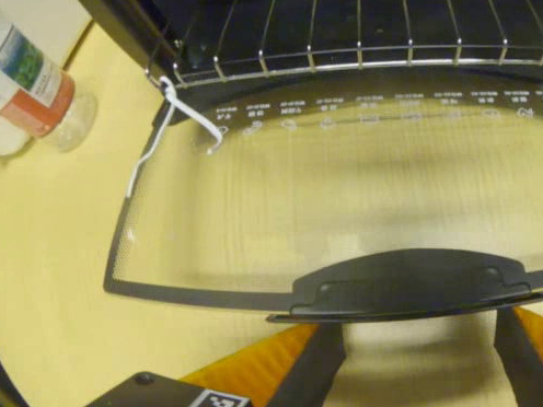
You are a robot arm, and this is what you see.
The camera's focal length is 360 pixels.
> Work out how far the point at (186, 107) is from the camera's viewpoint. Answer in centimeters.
Estimated at 20.3 centimeters.
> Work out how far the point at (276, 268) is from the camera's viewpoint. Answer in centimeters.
Estimated at 19.7 centimeters.
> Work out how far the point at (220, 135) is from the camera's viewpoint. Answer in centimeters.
Estimated at 23.1 centimeters.
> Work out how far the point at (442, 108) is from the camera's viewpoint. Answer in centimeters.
Estimated at 18.8 centimeters.
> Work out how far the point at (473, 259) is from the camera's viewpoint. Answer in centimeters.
Estimated at 10.5 centimeters.
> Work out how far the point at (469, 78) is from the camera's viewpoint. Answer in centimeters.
Estimated at 18.6 centimeters.
